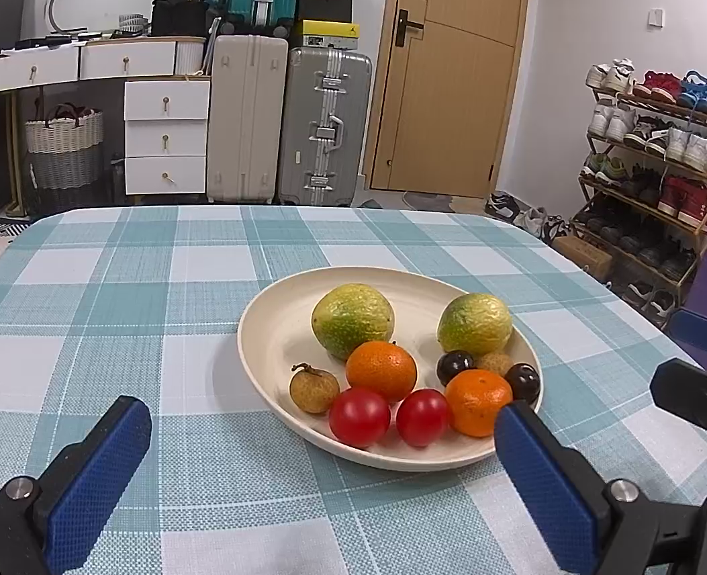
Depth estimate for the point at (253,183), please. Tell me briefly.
The camera is separated from the point at (253,183) by 6.2 feet.
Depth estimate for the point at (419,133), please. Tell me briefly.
The camera is separated from the point at (419,133) by 8.4 feet.
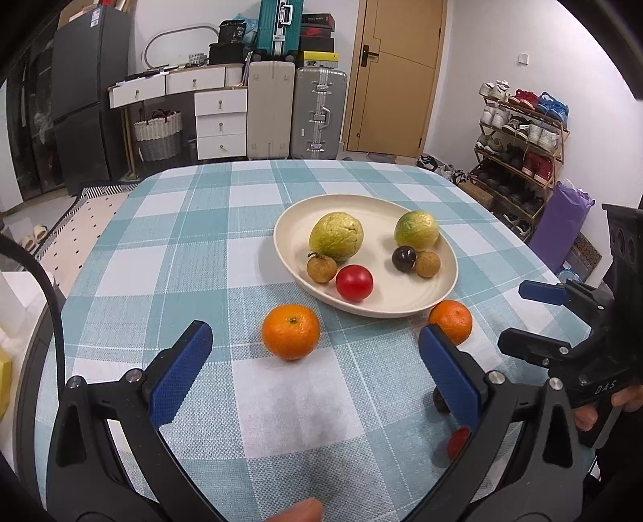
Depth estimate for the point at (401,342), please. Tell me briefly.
The camera is separated from the point at (401,342) by 0.7 feet.
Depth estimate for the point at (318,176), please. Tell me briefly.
The camera is separated from the point at (318,176) by 1.7 feet.
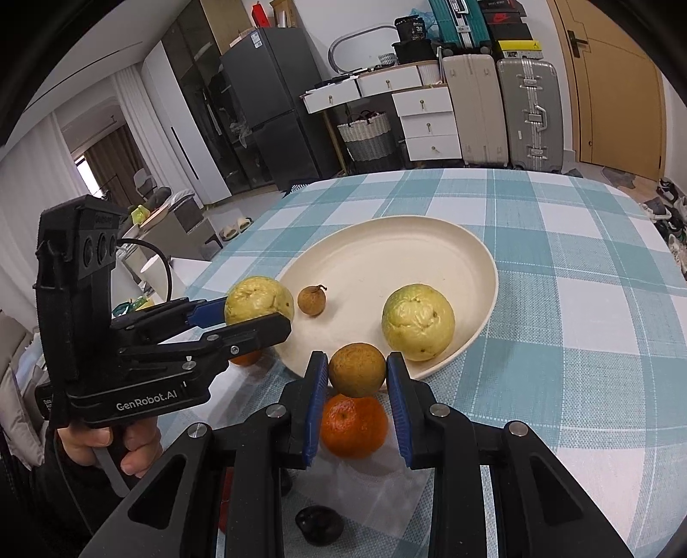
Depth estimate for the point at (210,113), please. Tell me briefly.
The camera is separated from the point at (210,113) by 6.4 feet.
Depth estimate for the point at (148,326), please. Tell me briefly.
The camera is separated from the point at (148,326) by 0.5 feet.
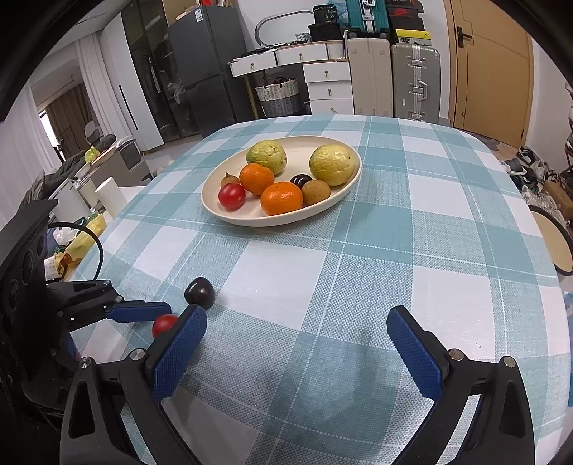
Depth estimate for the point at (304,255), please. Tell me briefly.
The camera is separated from the point at (304,255) by 0.7 feet.
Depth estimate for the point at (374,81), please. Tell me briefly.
The camera is separated from the point at (374,81) by 4.1 feet.
